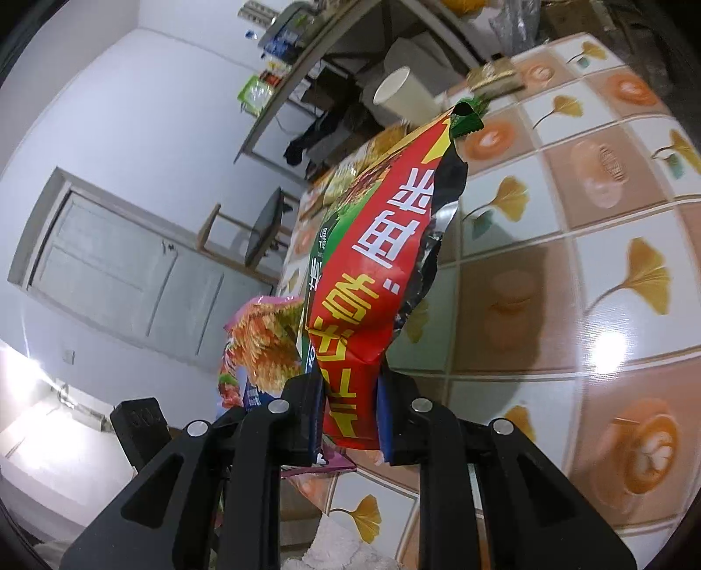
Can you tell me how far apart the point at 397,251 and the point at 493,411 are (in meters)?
0.132

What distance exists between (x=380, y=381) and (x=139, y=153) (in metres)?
2.174

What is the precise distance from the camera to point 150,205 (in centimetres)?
137.9

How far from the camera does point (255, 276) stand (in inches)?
55.67

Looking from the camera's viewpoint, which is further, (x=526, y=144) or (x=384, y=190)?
(x=526, y=144)

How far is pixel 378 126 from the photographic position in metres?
1.196

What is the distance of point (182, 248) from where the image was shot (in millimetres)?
1681

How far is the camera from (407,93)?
0.961 feet

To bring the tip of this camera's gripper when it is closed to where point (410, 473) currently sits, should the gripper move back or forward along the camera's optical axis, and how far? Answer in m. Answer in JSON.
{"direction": "forward", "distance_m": 0.036}

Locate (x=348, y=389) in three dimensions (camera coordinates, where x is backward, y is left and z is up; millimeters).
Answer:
(-94, 0, -36)

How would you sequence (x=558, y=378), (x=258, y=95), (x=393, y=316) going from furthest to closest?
(x=258, y=95)
(x=558, y=378)
(x=393, y=316)

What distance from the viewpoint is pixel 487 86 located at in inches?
9.11

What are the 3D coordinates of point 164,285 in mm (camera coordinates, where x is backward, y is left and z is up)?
(-1586, 1285, 27)

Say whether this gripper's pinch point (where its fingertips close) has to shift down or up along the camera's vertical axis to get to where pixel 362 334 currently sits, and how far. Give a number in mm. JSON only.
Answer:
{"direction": "up", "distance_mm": 21}

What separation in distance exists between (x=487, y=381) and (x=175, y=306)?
1.956 meters

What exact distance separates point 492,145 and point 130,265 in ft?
6.801

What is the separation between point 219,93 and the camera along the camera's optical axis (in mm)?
1642

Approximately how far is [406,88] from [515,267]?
286 millimetres

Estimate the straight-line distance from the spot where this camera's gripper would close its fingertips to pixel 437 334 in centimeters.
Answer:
10.5

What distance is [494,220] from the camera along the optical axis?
200 mm

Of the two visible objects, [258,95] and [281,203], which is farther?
[281,203]

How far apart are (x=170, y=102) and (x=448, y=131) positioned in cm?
242.4

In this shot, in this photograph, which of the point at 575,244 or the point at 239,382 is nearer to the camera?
the point at 575,244

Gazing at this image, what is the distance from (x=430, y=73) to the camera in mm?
983

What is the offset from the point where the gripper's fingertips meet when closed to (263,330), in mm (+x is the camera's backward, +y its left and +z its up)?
(-100, 76, 0)

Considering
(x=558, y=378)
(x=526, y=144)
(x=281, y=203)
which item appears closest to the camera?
(x=558, y=378)

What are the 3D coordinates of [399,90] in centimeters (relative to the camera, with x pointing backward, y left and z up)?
(-28.7, -7.1, 26.8)
